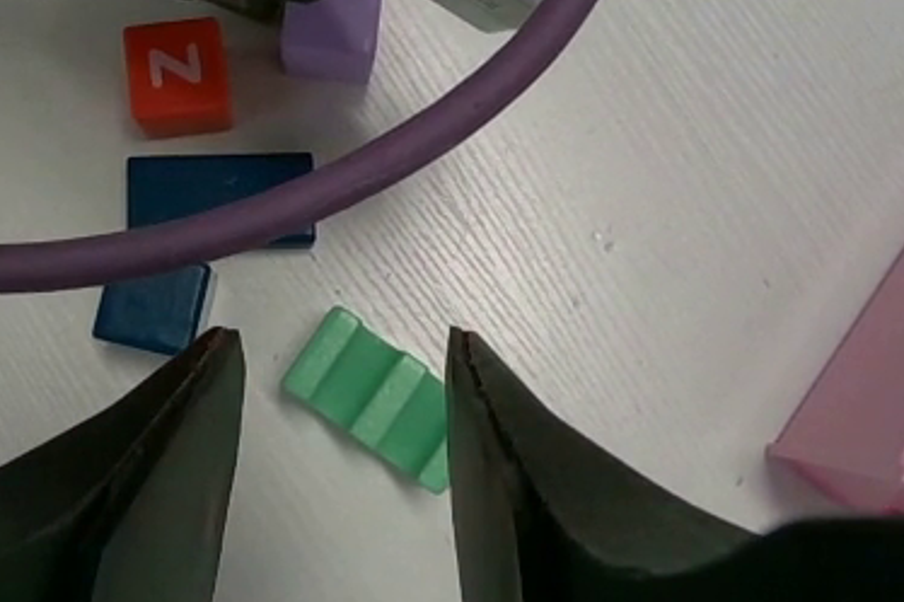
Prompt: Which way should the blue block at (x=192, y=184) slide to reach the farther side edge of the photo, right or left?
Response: right

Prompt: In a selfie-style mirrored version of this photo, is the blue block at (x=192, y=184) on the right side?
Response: yes

